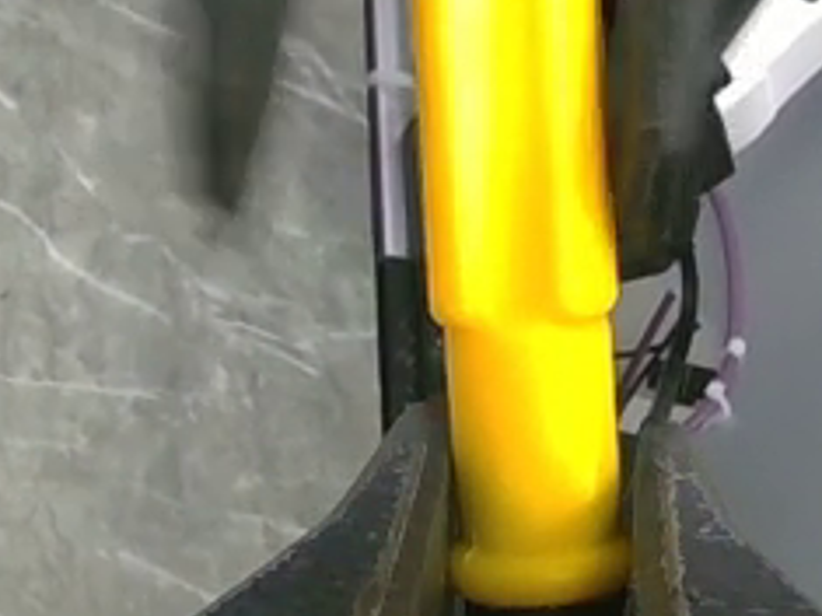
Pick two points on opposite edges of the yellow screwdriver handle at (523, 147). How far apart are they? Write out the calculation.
Physical size ≈ 1.6 cm
Opposite edges: (422, 155), (600, 142)
Size in pixels = √((600 - 422)² + (155 - 142)²) = 178 px
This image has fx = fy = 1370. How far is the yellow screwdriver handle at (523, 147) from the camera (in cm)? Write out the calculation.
Depth = focal length · physical size / size in pixels = 1370 · 1.6 / 178 = 12.3 cm
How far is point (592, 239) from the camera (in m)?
0.12
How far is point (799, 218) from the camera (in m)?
0.71
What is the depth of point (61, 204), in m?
0.48
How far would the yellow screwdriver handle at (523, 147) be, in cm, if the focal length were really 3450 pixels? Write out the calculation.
Depth = focal length · physical size / size in pixels = 3450 · 1.6 / 178 = 31.0 cm
